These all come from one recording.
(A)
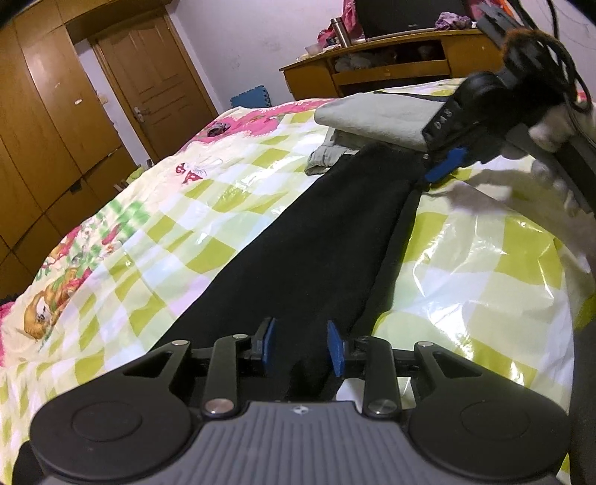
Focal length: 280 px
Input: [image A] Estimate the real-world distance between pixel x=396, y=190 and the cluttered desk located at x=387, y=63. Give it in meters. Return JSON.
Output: {"answer_m": 1.134}
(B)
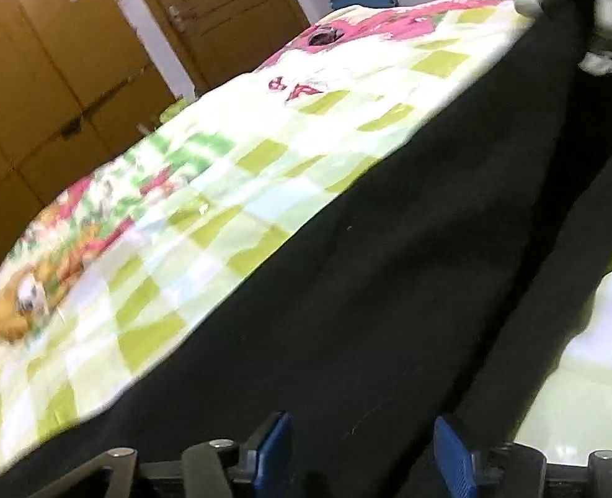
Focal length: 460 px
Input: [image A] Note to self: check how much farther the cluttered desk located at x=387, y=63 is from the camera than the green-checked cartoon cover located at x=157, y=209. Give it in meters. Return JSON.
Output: {"answer_m": 0.436}
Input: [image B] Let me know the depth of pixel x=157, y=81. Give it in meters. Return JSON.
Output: {"answer_m": 2.096}
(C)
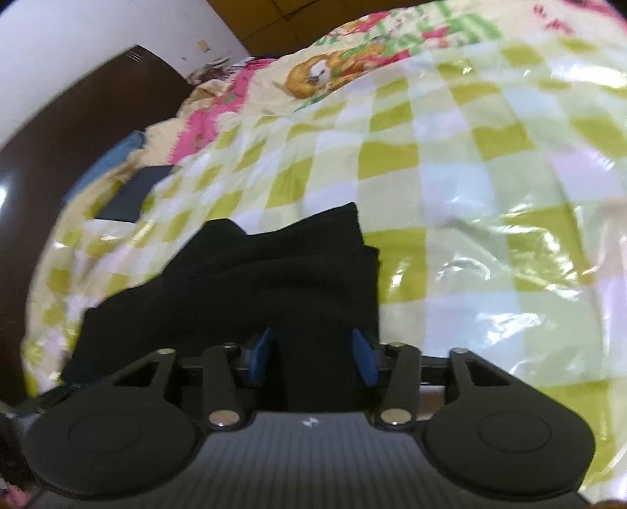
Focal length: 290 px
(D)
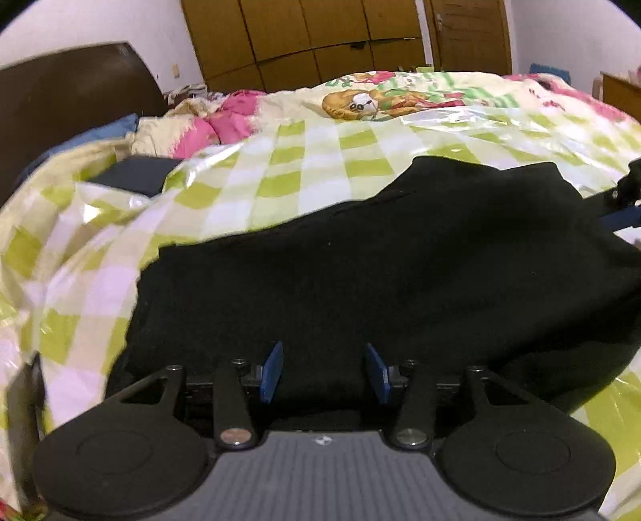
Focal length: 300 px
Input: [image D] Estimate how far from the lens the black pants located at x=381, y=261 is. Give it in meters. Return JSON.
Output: {"answer_m": 0.168}
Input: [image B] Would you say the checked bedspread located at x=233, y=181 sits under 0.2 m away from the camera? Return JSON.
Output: {"answer": false}
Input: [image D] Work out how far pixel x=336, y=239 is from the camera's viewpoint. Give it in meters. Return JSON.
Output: {"answer_m": 0.185}
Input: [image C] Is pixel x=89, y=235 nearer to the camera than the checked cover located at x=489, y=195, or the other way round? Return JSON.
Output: {"answer": "checked cover located at x=489, y=195"}
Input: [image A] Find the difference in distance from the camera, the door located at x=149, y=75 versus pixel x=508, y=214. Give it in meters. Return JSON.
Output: {"answer_m": 1.807}
